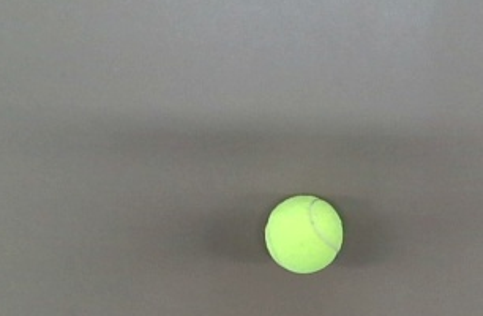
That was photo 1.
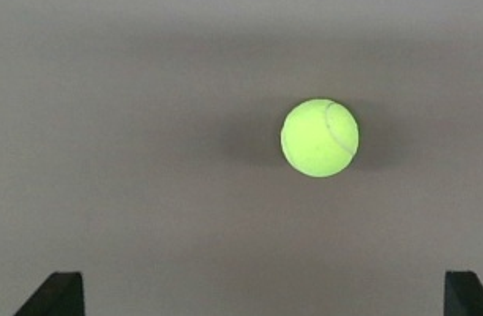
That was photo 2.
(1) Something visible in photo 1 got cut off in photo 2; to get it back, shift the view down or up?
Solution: up
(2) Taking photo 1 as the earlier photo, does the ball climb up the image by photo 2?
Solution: yes
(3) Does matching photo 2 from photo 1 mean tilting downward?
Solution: yes
